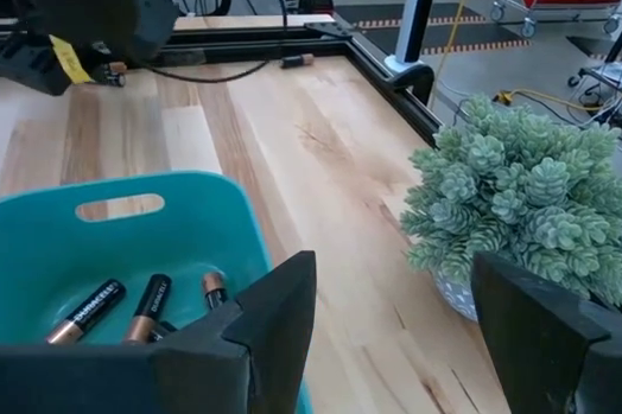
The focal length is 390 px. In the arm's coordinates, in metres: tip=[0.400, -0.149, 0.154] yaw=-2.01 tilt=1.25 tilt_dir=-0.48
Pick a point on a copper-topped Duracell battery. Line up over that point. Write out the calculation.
Copper-topped Duracell battery: pixel (84, 317)
Spot straight below the gripper: below the image
Error right in the image ≈ -0.158 m
Error up in the image ≈ 0.061 m
Image right, in the arm's axes = (cos(yaw), sin(yaw)) = (cos(-2.01), sin(-2.01)) = (-0.425, -0.905)
Image up, in the arm's axes = (-sin(yaw), cos(yaw)) = (0.905, -0.425)
Move = error right × image right + error up × image up = -0.158 × (-0.425, -0.905) + 0.061 × (0.905, -0.425) = (0.122, 0.117) m
New position = tip + move = (0.400, -0.149) + (0.122, 0.117) = (0.522, -0.032) m
Distance to move = √(0.122² + 0.117²) = 0.169 m
Lined up before moving (within 0.02 m)? 0.169 ≥ 0.02, so no
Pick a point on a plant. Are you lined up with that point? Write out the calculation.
Plant: pixel (522, 196)
Spot straight below the gripper: below the image
Error right in the image ≈ 0.081 m
Error up in the image ≈ 0.086 m
Image right, in the arm's axes = (cos(yaw), sin(yaw)) = (cos(-2.01), sin(-2.01)) = (-0.425, -0.905)
Image up, in the arm's axes = (-sin(yaw), cos(yaw)) = (0.905, -0.425)
Move = error right × image right + error up × image up = 0.081 × (-0.425, -0.905) + 0.086 × (0.905, -0.425) = (0.043, -0.110) m
New position = tip + move = (0.400, -0.149) + (0.043, -0.110) = (0.443, -0.259) m
Distance to move = √(0.043² + (-0.110)²) = 0.118 m
Lined up (within 0.02 m)? 0.118 ≥ 0.02, so no
